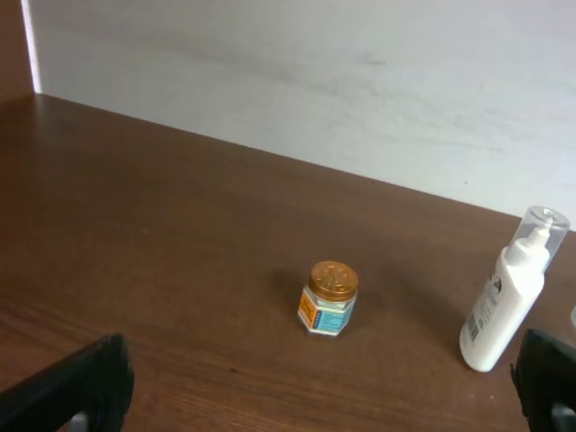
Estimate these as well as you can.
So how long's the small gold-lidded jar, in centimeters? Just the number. 6.0
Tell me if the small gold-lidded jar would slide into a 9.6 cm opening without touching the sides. Yes
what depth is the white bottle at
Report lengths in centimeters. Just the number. 28.9
